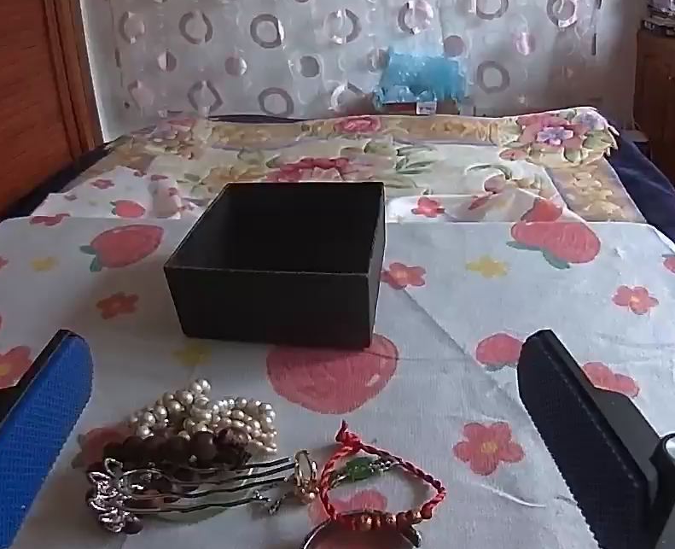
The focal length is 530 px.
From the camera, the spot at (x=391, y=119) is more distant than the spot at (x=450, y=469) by one hundred twenty-four centimetres.
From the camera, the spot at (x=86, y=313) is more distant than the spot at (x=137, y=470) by fourteen centimetres.
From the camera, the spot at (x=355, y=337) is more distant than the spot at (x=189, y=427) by seven centimetres.
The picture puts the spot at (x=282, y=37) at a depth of two hundred three centimetres.
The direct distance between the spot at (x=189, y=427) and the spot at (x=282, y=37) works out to two hundred seven centimetres.
